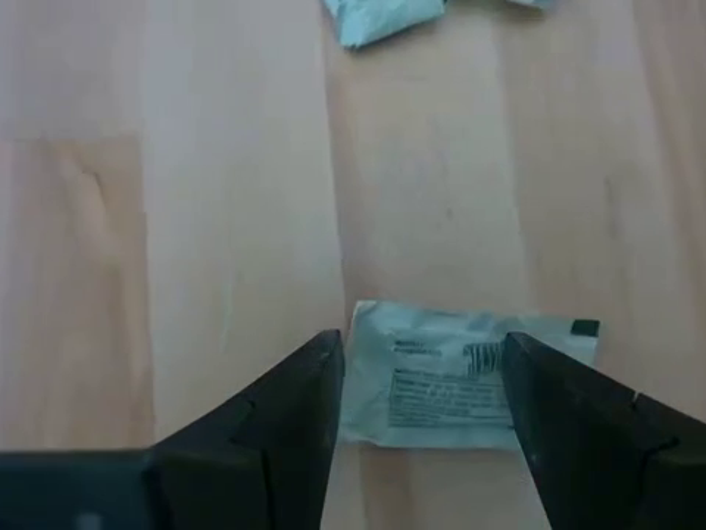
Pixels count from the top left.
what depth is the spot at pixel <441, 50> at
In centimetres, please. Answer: 12.2 centimetres
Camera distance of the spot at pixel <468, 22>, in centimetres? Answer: 12.4 centimetres
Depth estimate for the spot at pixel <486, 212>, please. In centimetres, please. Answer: 11.8 centimetres
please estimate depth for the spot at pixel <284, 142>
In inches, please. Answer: 4.5 inches
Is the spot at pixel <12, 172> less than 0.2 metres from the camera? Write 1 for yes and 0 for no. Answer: 1
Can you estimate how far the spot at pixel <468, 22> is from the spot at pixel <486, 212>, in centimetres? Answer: 5.1 centimetres
